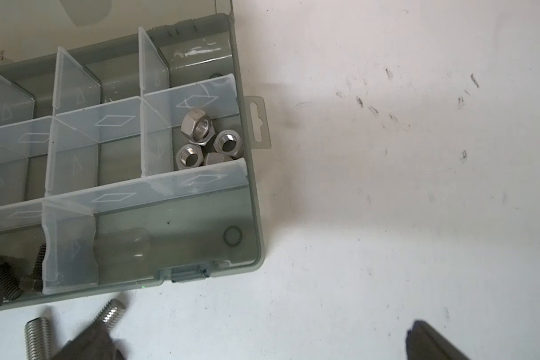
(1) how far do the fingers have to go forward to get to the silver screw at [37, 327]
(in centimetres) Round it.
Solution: about 9 cm
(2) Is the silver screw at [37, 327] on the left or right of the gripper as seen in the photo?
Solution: left
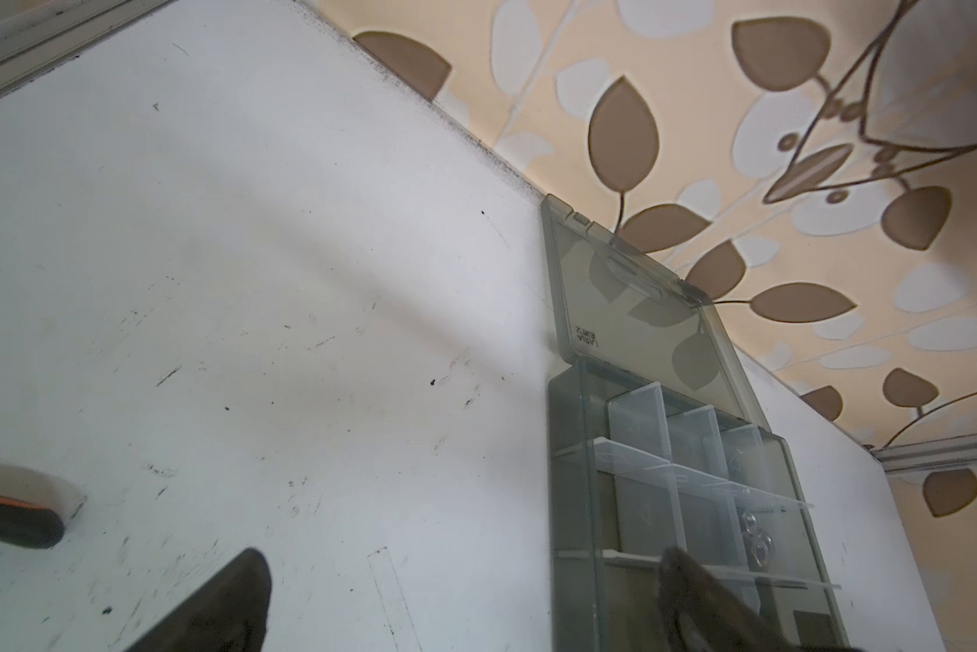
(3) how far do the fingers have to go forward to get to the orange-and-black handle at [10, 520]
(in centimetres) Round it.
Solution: about 4 cm
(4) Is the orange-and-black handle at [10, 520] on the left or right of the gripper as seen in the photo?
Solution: left
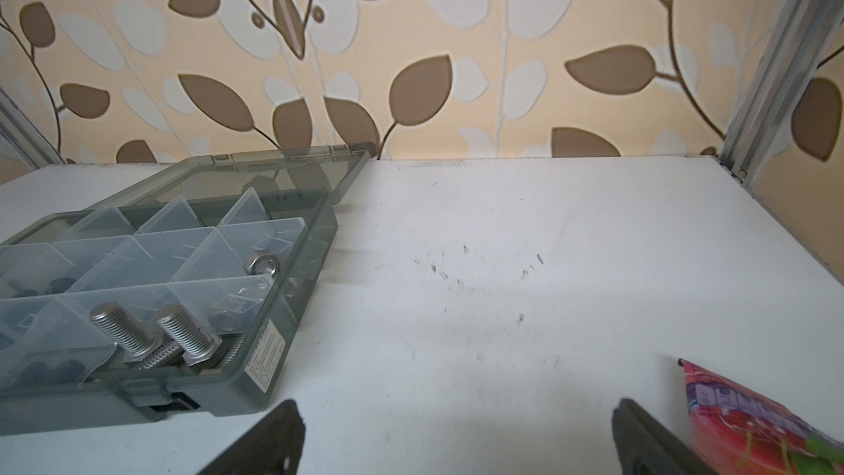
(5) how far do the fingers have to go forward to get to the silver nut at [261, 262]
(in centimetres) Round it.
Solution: about 17 cm
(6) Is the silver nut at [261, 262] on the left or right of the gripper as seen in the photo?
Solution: left
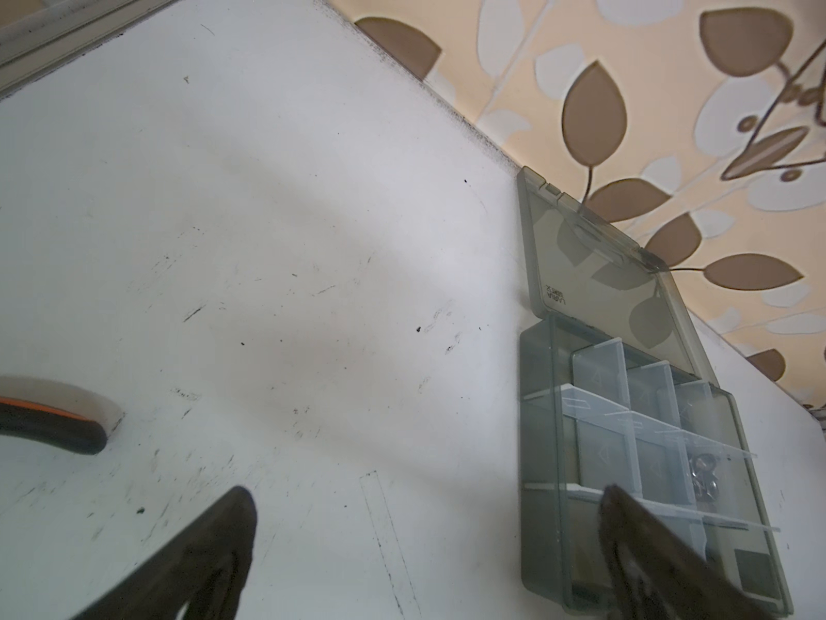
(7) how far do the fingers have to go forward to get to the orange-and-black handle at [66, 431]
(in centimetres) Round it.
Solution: about 5 cm
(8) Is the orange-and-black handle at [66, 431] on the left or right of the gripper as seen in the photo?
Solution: left
